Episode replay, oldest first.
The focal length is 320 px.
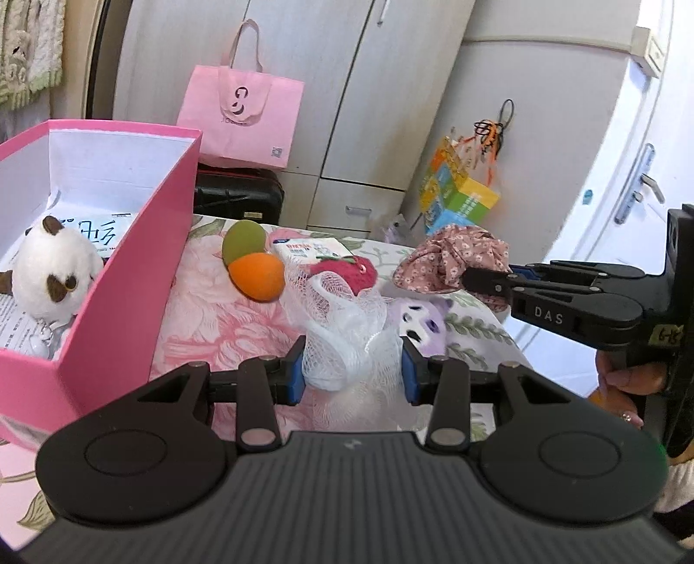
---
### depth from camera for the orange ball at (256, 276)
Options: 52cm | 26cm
26cm

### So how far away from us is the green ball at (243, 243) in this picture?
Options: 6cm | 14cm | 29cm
29cm

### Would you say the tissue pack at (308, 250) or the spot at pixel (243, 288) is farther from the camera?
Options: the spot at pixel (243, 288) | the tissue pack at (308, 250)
the tissue pack at (308, 250)

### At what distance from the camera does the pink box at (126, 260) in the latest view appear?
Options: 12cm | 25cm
12cm

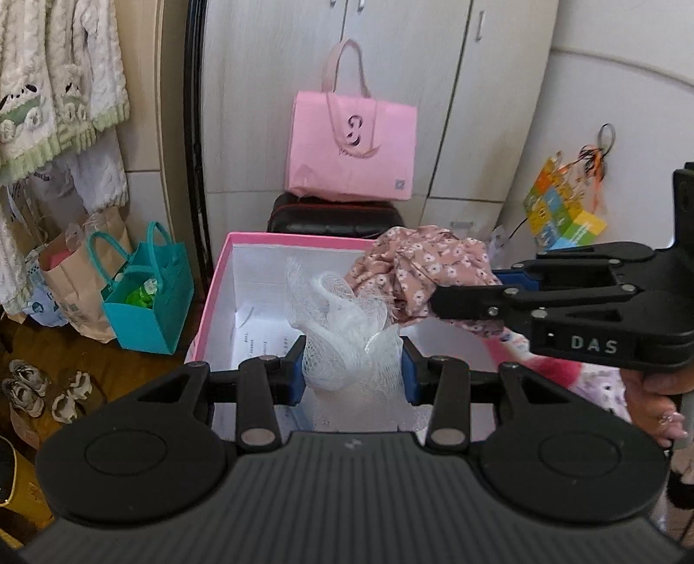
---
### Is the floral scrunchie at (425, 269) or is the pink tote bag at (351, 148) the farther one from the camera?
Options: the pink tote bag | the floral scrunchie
the pink tote bag

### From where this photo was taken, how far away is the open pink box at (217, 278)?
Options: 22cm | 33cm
22cm

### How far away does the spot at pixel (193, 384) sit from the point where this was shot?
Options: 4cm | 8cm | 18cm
8cm

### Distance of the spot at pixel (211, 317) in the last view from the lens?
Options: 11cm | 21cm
21cm

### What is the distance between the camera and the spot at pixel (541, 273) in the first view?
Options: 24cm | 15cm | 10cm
24cm

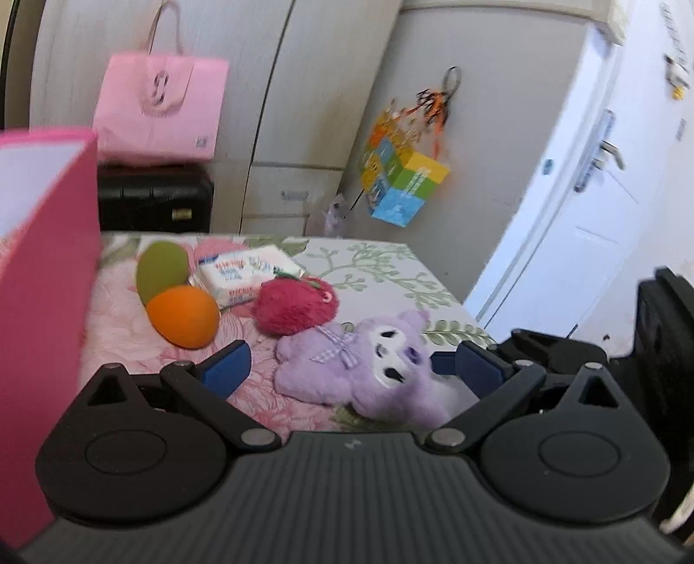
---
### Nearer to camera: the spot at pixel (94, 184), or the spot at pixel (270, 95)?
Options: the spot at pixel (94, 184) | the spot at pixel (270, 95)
the spot at pixel (94, 184)

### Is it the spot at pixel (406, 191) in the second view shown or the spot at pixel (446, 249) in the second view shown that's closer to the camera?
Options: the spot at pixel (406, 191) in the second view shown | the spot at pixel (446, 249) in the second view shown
the spot at pixel (446, 249) in the second view shown

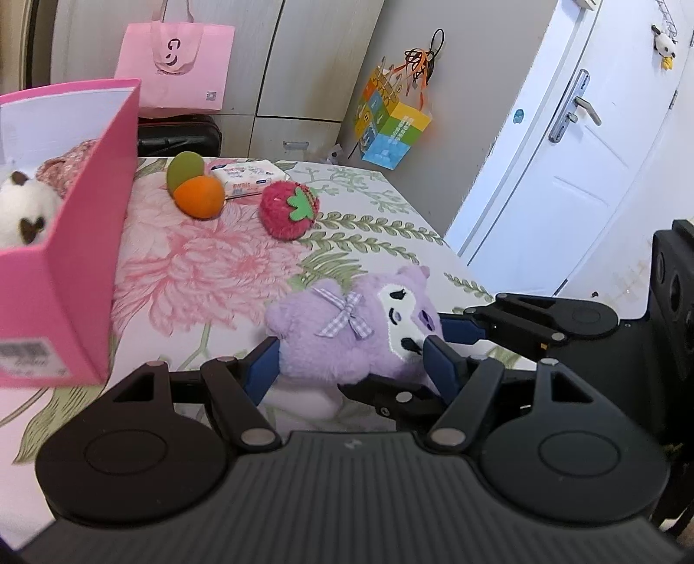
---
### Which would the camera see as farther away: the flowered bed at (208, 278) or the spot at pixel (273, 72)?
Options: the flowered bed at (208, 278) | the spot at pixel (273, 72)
the spot at pixel (273, 72)

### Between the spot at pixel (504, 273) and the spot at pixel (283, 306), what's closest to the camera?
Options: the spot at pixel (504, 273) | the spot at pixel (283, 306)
the spot at pixel (283, 306)

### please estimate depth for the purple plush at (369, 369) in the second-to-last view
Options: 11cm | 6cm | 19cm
19cm

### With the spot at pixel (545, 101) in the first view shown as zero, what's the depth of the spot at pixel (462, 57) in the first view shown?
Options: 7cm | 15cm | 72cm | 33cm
33cm

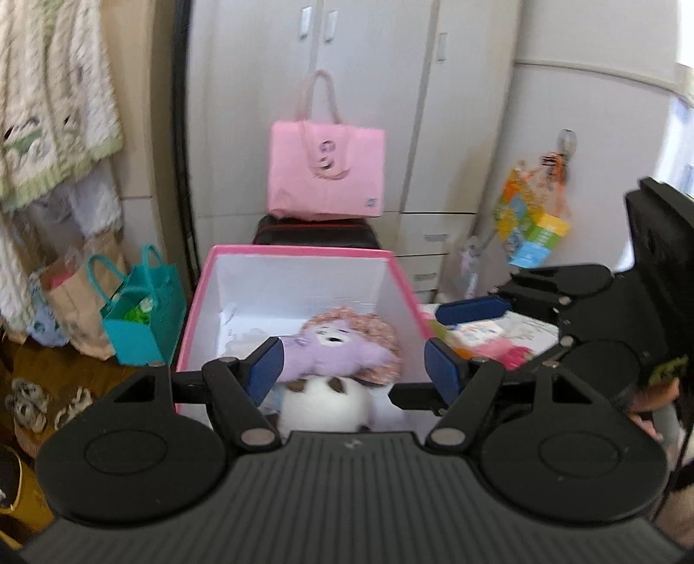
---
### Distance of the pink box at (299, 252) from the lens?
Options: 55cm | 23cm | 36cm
36cm

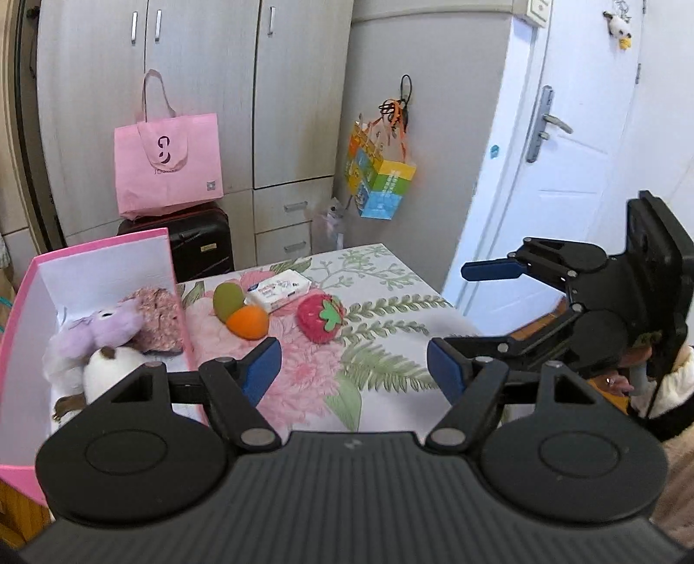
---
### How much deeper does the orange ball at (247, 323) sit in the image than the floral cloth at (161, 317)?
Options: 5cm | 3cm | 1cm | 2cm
5cm

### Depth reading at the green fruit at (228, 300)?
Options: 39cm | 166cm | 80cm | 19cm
39cm

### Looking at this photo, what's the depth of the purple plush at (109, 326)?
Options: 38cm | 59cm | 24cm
24cm

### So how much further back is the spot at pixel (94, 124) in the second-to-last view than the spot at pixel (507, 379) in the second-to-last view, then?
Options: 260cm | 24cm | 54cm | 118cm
54cm

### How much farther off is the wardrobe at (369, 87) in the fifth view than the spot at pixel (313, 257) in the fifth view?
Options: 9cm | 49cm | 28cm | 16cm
49cm

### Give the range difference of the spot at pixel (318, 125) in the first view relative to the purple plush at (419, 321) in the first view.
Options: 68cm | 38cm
68cm

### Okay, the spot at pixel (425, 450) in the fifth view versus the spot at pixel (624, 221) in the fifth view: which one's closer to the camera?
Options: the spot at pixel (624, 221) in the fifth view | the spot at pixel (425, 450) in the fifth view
the spot at pixel (425, 450) in the fifth view

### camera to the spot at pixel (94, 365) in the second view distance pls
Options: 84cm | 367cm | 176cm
84cm

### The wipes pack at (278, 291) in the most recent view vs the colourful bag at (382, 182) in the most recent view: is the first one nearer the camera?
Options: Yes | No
Yes

